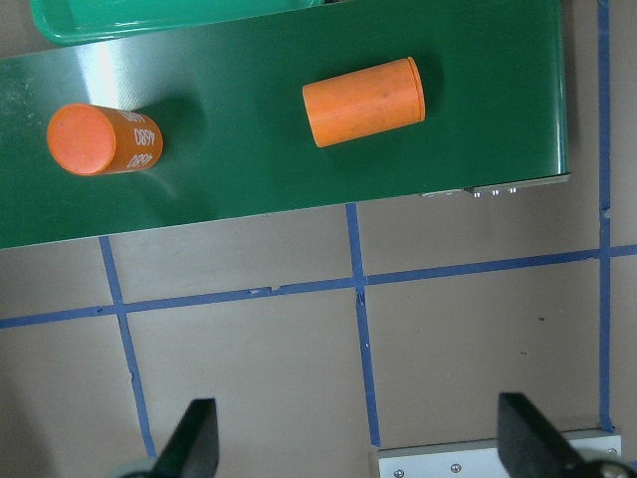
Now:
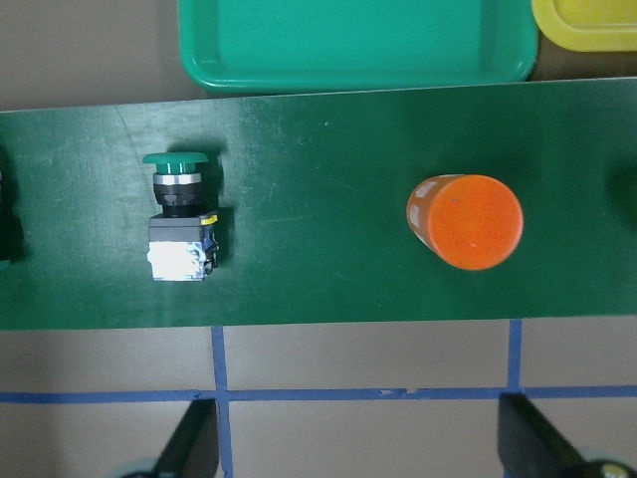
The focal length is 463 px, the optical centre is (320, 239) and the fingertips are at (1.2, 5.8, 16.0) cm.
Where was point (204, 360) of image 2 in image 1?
[100, 278]
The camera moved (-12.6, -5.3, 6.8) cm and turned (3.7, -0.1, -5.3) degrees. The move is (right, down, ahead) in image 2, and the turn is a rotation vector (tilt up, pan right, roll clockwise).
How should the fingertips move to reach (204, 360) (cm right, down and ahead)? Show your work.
Same point in image 1: (100, 278)
Lens distortion: small
With the camera's turn undone = (100, 278) rotated by (-3.7, 0.1, 5.3) degrees = (96, 288)
Disparity in x = 96 − 204 = -108 px
Pixels from centre = 96 − 320 = -224 px
Depth = (focal length × move right − pixels from centre × move ahead) ÷ disparity = (463 × (-12.6) − (-224) × 6.8) ÷ (-108) = (-5833.8 − (-1523.2)) ÷ (-108) = -4310.6 ÷ (-108) = 39.9 cm
Right of the camera = (x − centre x) × depth ÷ focal length = (204 − 320) × 39.9 ÷ 463 = -10.0 cm
Down from the camera = (y − centre y) × depth ÷ focal length = (360 − 239) × 39.9 ÷ 463 = 10.4 cm
Offset = (right, down, depth) − fingertips = (-10.0, 10.4, 39.9) − (1.2, 5.8, 16.0) = (-11.2, 4.6, 23.9) cm
Between the fingers? no
